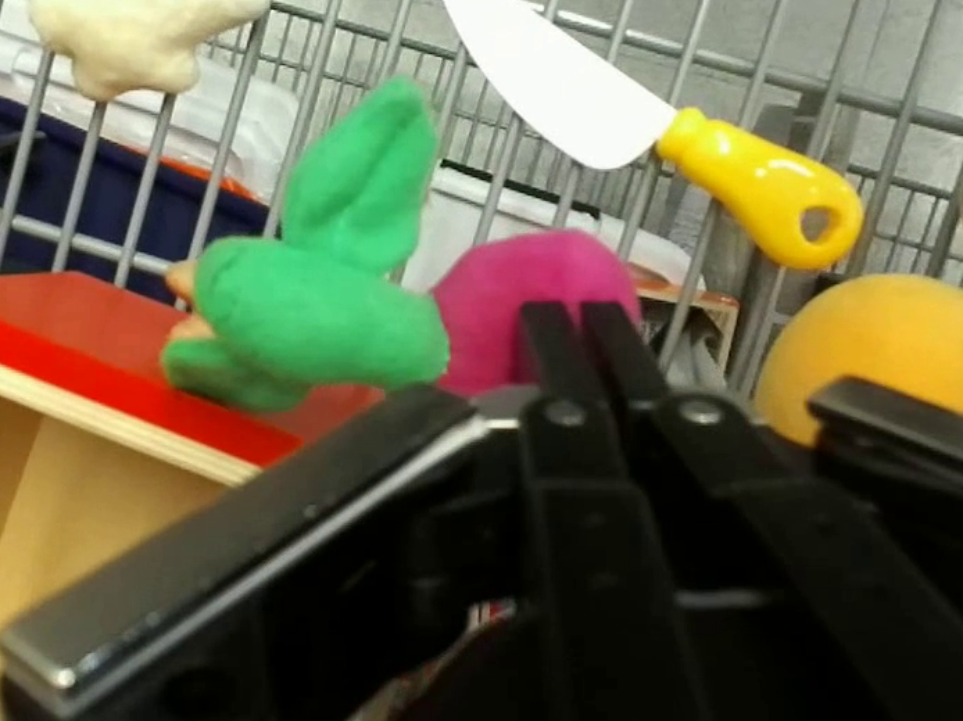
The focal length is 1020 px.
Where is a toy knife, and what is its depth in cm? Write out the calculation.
Position in the image: (576, 99)
Edges: (453, 24), (850, 248)
Apparent size = sqrt((850 - 453)^2 + (248 - 24)^2) = 456 px
Physical size: about 12.2 cm
Depth = focal length * physical size / apparent size = 1020 * 12.2 / 456 = 27.3 cm
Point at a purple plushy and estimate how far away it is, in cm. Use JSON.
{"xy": [564, 269], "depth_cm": 18.2}
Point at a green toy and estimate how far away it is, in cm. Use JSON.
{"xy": [311, 325], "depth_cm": 16.2}
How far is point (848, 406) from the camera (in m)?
0.128
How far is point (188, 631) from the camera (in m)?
0.090
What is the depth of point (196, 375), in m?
0.201
